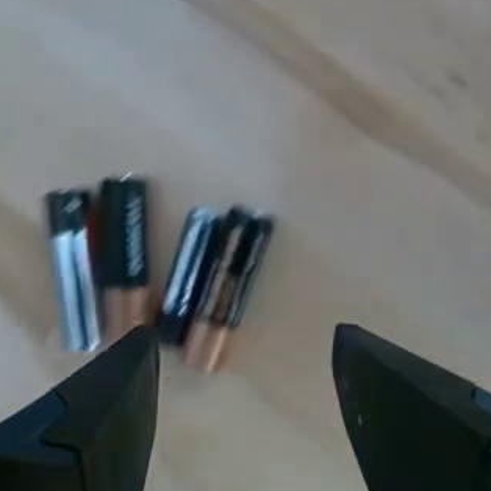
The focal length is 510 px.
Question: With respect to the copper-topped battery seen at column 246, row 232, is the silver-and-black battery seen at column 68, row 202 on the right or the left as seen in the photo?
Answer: left

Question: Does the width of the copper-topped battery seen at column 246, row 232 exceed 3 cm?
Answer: no

